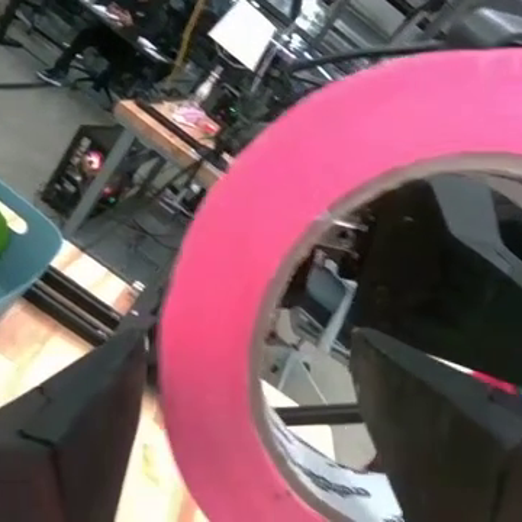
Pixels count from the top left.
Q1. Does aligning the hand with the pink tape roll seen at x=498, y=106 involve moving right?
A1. Yes

